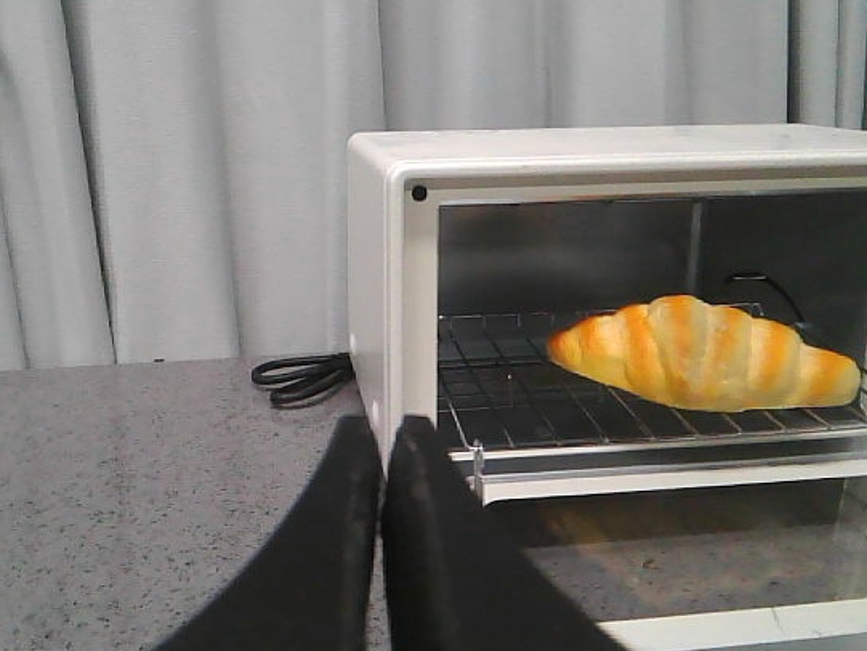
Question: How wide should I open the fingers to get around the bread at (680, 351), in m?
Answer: Somewhere near 0.055 m.

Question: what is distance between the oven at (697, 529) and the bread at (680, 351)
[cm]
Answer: approx 11.3 cm

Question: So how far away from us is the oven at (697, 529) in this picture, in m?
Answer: 0.438 m or so.

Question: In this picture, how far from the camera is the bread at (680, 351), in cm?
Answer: It's roughly 39.8 cm from the lens.

